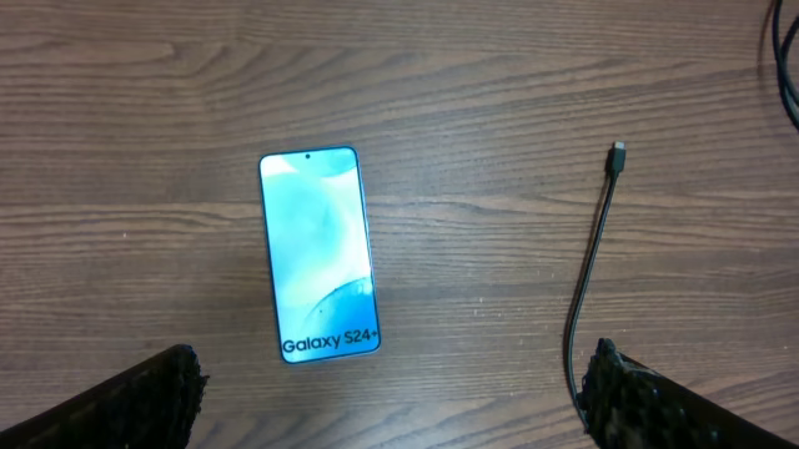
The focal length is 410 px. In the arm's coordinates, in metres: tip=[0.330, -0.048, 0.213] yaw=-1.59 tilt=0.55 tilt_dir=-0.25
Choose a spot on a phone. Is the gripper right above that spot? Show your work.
Phone: pixel (312, 188)
Spot straight below the gripper: (359, 290)
Offset right in the picture: about -0.035 m
Offset up in the picture: about 0.076 m
Picture right, in the arm's axes = (cos(yaw), sin(yaw)) = (cos(-1.59), sin(-1.59)) = (-0.019, -1.000)
Picture up, in the arm's axes = (-sin(yaw), cos(yaw)) = (1.000, -0.019)
Move = offset right * picture right + offset up * picture up = -0.035 * (-0.019, -1.000) + 0.076 * (1.000, -0.019) = (0.077, 0.034) m
Goal = tip + move = (0.330, -0.048) + (0.077, 0.034) = (0.407, -0.014) m
Distance to move = sqrt(0.077^2 + 0.034^2) = 0.084 m
Lined up (within 0.02 m)? 0.084 >= 0.02, so no
